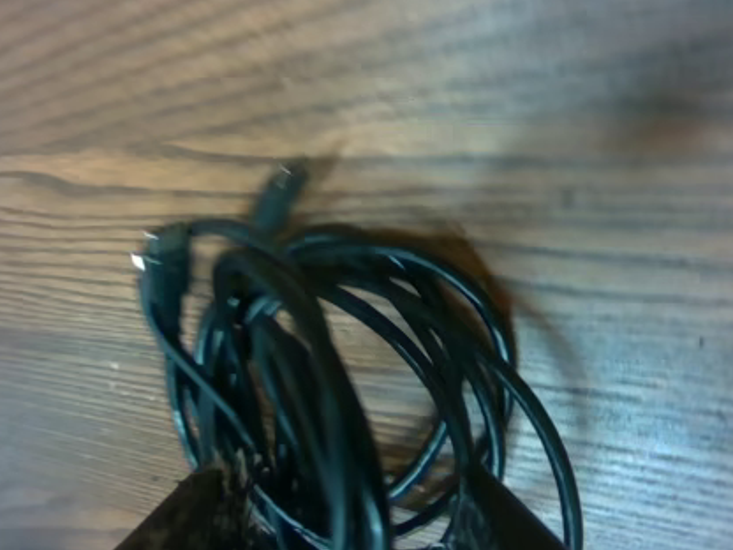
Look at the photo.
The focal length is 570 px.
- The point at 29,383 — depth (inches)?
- 10.1 inches
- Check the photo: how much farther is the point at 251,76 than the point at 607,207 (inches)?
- 0.9 inches
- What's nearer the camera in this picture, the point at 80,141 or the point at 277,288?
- The point at 277,288
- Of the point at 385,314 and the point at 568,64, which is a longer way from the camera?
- The point at 385,314
